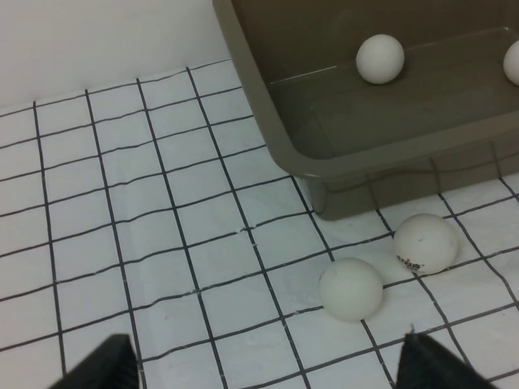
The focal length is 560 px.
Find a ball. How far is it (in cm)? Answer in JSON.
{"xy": [381, 55], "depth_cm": 47.4}
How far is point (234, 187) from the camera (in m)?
0.45
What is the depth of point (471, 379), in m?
0.09
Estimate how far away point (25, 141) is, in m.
0.50
